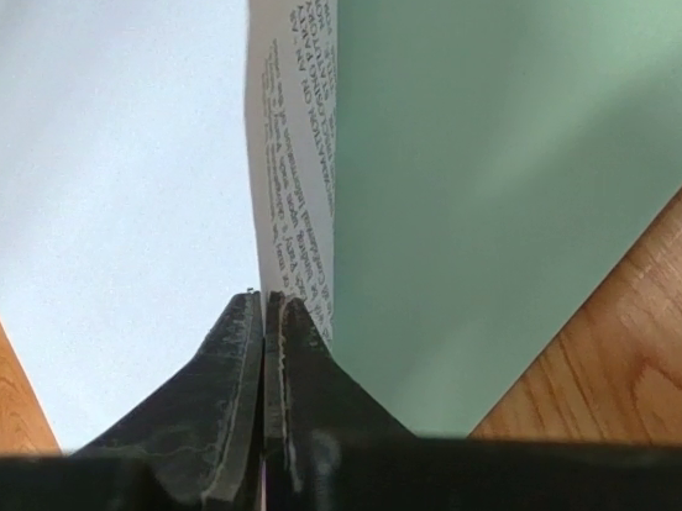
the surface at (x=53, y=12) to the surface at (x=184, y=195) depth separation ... 5.1cm
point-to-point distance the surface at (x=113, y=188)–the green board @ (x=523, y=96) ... 14.3cm
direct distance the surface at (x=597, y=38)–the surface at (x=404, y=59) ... 4.4cm
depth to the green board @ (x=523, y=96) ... 16.5cm
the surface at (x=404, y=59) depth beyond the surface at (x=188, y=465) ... 11.0cm
